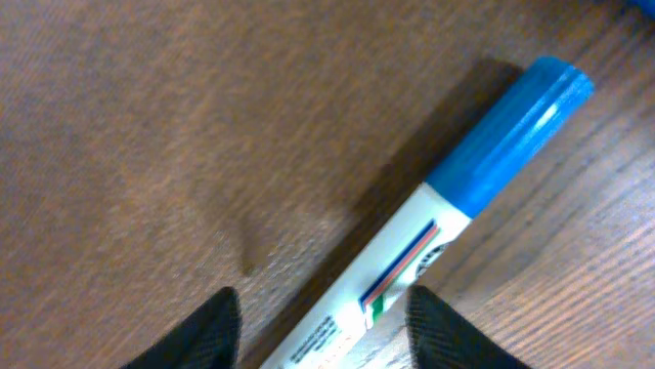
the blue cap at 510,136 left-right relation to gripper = right
